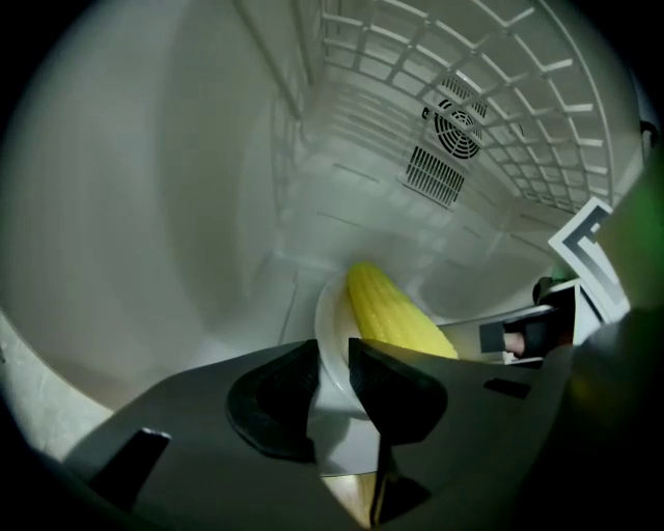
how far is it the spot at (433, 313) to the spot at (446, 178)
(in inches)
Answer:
8.1 in
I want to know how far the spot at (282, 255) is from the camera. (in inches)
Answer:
7.9 in
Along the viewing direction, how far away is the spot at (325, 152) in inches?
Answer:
6.0 in
